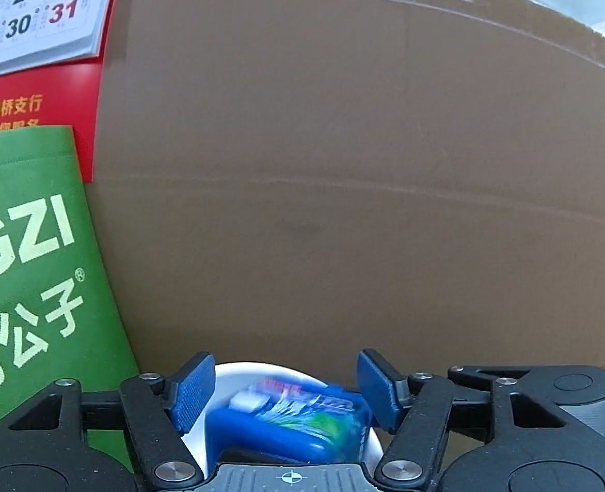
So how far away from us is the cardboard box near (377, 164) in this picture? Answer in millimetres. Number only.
245
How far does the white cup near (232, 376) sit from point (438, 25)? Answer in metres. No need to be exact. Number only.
0.27
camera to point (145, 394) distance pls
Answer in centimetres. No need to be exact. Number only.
9
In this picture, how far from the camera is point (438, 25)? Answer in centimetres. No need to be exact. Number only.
23
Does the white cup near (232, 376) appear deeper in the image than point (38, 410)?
Yep
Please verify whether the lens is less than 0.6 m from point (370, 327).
Yep
